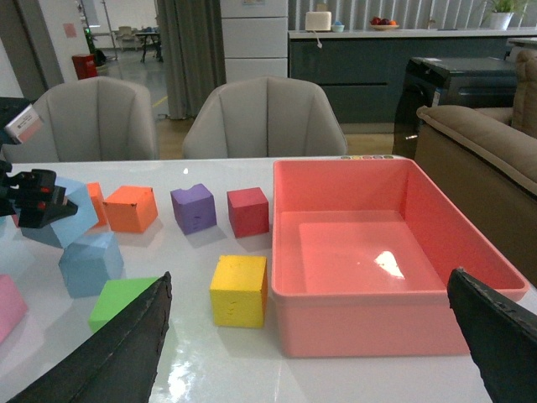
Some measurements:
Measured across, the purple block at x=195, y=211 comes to 70 mm.
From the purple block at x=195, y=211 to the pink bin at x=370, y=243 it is 296 mm.
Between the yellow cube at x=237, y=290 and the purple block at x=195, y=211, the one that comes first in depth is the yellow cube.
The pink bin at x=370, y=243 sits 545 mm from the camera.
